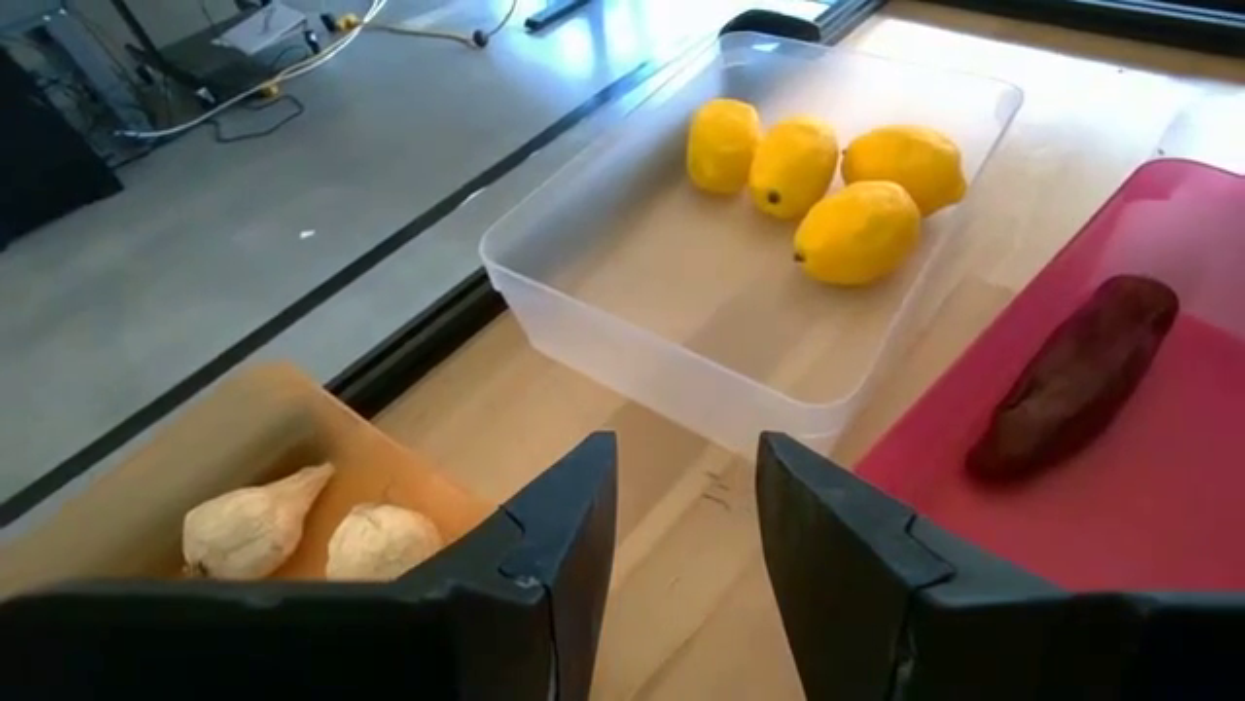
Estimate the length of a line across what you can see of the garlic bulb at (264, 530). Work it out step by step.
Real size: about 3.4 cm
Endpoints: (251, 487), (276, 567)
Size in the image = sqrt((276 - 251)^2 + (567 - 487)^2) = 84 px
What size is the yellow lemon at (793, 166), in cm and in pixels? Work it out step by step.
Real size: about 6.1 cm
Endpoints: (777, 217), (810, 117)
Size in the image = sqrt((810 - 777)^2 + (217 - 117)^2) = 105 px
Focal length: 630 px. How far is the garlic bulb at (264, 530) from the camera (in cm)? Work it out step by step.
Depth = focal length * real size / size in the image = 630 * 3.4 / 84 = 25.5 cm
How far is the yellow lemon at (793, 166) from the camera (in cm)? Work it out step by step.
Depth = focal length * real size / size in the image = 630 * 6.1 / 105 = 36.6 cm
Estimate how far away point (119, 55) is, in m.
2.283
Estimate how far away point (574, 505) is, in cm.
7.7
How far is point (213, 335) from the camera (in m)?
1.647
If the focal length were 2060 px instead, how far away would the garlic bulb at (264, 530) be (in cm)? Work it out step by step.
Depth = focal length * real size / size in the image = 2060 * 3.4 / 84 = 83.4 cm
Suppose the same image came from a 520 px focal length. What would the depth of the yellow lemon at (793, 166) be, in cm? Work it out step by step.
Depth = focal length * real size / size in the image = 520 * 6.1 / 105 = 30.2 cm
